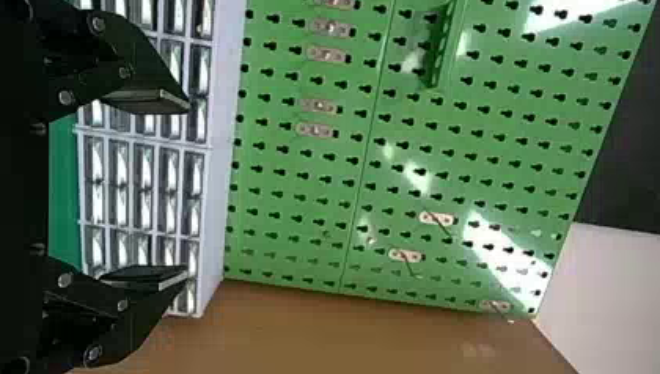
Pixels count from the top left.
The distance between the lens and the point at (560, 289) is 1.031 m.
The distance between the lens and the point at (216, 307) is 0.814 m.
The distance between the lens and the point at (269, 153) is 0.808 m.
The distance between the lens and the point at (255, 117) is 0.785 m.
